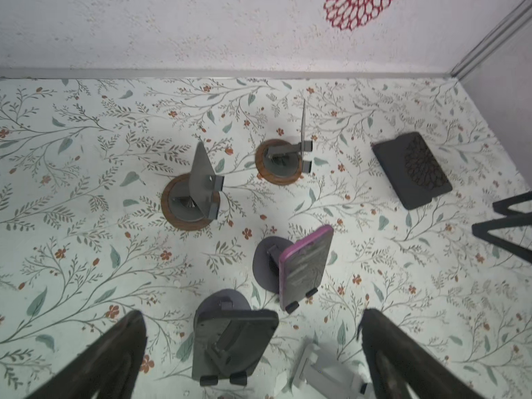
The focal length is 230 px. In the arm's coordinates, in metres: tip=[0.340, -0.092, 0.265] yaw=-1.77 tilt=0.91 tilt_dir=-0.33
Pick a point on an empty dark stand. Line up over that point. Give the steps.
Empty dark stand: pixel (232, 340)
Where the gripper would land: (233, 315)
Error right in the picture ≈ 0.003 m
Error up in the picture ≈ -0.020 m
Picture right, in the arm's axes = (cos(yaw), sin(yaw)) = (cos(-1.77), sin(-1.77)) = (-0.198, -0.980)
Picture up, in the arm's axes = (-sin(yaw), cos(yaw)) = (0.980, -0.198)
Move = error right × picture right + error up × picture up = 0.003 × (-0.198, -0.980) + (-0.020) × (0.980, -0.198) = (-0.020, 0.001) m
New position = tip + move = (0.340, -0.092) + (-0.020, 0.001) = (0.320, -0.091) m
Distance to move = √((-0.020)² + 0.001²) = 0.02002 m
Already lined up (within 0.02 m)? 0.02002 ≥ 0.02, so no
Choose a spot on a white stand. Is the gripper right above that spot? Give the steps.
White stand: pixel (321, 372)
Where the gripper would land: (233, 315)
Error right in the picture ≈ 0.127 m
Error up in the picture ≈ -0.067 m
Picture right, in the arm's axes = (cos(yaw), sin(yaw)) = (cos(-1.77), sin(-1.77)) = (-0.198, -0.980)
Picture up, in the arm's axes = (-sin(yaw), cos(yaw)) = (0.980, -0.198)
Move = error right × picture right + error up × picture up = 0.127 × (-0.198, -0.980) + (-0.067) × (0.980, -0.198) = (-0.091, -0.111) m
New position = tip + move = (0.340, -0.092) + (-0.091, -0.111) = (0.249, -0.203) m
Distance to move = √((-0.091)² + (-0.111)²) = 0.144 m
Lined up (within 0.02 m)? 0.144 ≥ 0.02, so no
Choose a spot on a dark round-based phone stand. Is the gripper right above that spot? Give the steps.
Dark round-based phone stand: pixel (263, 262)
Where the gripper would land: (233, 315)
Error right in the picture ≈ 0.058 m
Error up in the picture ≈ 0.065 m
Picture right, in the arm's axes = (cos(yaw), sin(yaw)) = (cos(-1.77), sin(-1.77)) = (-0.198, -0.980)
Picture up, in the arm's axes = (-sin(yaw), cos(yaw)) = (0.980, -0.198)
Move = error right × picture right + error up × picture up = 0.058 × (-0.198, -0.980) + 0.065 × (0.980, -0.198) = (0.052, -0.070) m
New position = tip + move = (0.340, -0.092) + (0.052, -0.070) = (0.392, -0.162) m
Distance to move = √(0.052² + (-0.070)²) = 0.087 m
Lined up (within 0.02 m)? 0.087 ≥ 0.02, so no
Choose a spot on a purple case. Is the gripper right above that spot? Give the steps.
Purple case: pixel (303, 269)
Where the gripper would land: (233, 315)
Error right in the picture ≈ 0.086 m
Error up in the picture ≈ 0.043 m
Picture right, in the arm's axes = (cos(yaw), sin(yaw)) = (cos(-1.77), sin(-1.77)) = (-0.198, -0.980)
Picture up, in the arm's axes = (-sin(yaw), cos(yaw)) = (0.980, -0.198)
Move = error right × picture right + error up × picture up = 0.086 × (-0.198, -0.980) + 0.043 × (0.980, -0.198) = (0.025, -0.093) m
New position = tip + move = (0.340, -0.092) + (0.025, -0.093) = (0.365, -0.185) m
Distance to move = √(0.025² + (-0.093)²) = 0.096 m
Lined up (within 0.02 m)? 0.096 ≥ 0.02, so no
